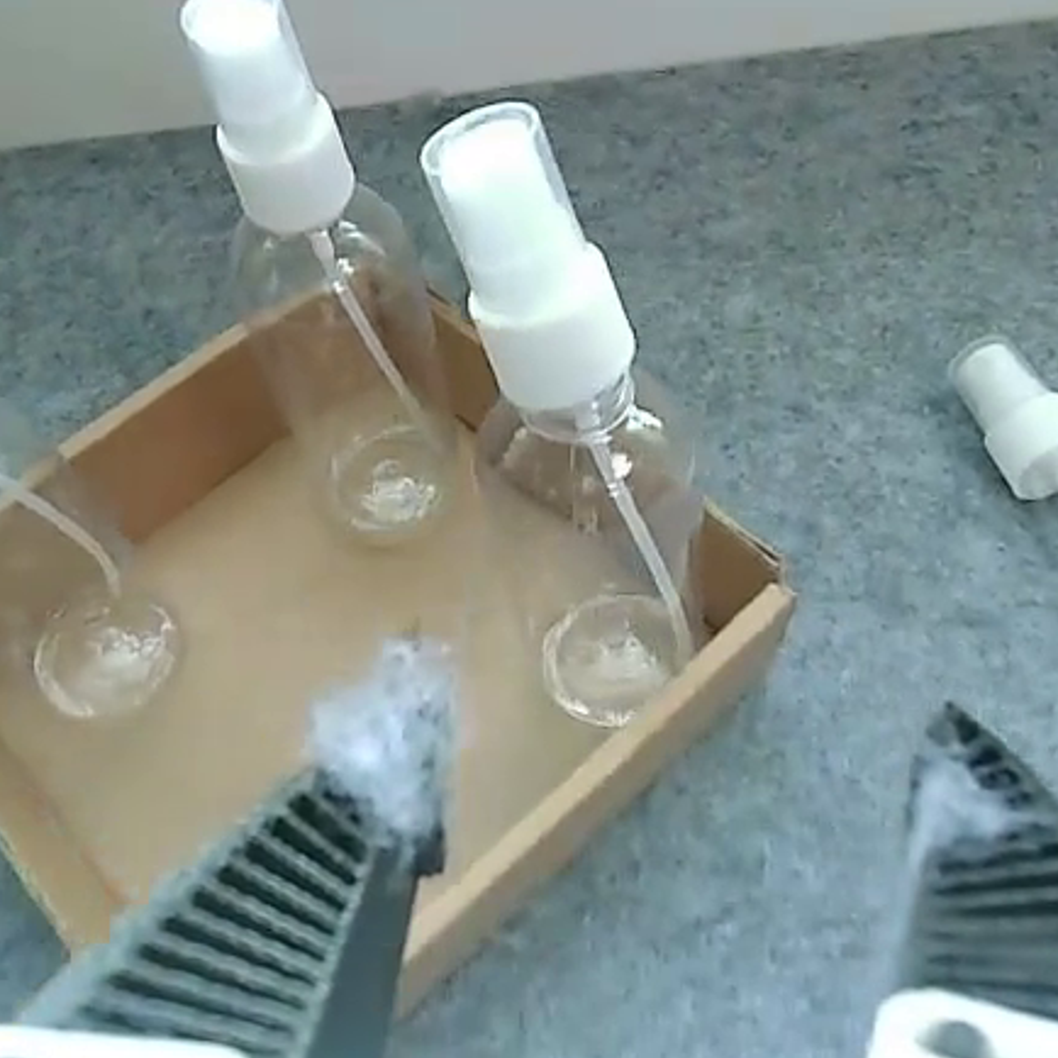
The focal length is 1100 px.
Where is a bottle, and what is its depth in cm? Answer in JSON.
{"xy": [323, 249], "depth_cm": 21.8}
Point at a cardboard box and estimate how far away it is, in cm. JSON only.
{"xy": [91, 808], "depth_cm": 26.3}
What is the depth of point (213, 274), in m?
0.358
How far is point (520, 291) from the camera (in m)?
0.158
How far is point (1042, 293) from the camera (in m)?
0.307
